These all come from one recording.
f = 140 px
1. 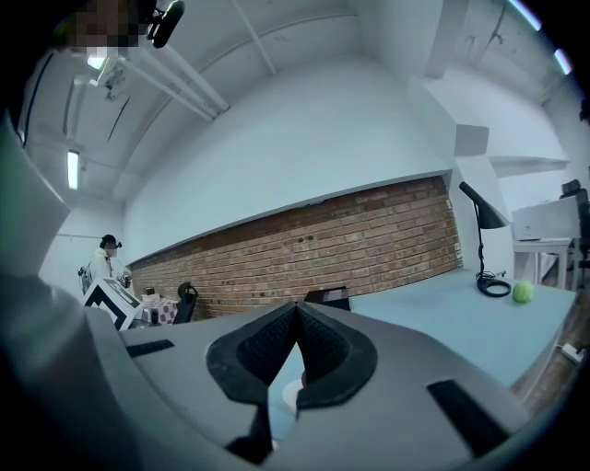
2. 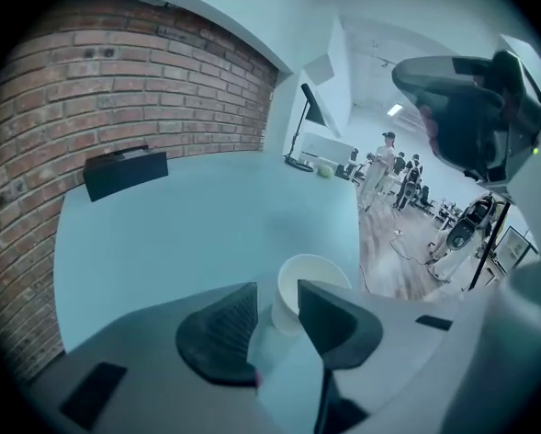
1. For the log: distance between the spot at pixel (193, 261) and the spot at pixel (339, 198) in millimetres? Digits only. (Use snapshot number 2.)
545
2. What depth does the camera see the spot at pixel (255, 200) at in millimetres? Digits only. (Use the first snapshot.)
938
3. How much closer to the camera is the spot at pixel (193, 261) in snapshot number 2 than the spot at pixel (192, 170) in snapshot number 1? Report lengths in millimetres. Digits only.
1012
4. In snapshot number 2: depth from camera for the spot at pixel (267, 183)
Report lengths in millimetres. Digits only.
494
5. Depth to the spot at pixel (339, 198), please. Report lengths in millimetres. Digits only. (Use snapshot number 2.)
531
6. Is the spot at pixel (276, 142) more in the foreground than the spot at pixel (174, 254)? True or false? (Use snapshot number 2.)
false
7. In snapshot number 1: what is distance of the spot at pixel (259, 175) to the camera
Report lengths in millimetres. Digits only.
945
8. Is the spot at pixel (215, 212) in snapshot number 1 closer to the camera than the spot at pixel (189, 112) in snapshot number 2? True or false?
false
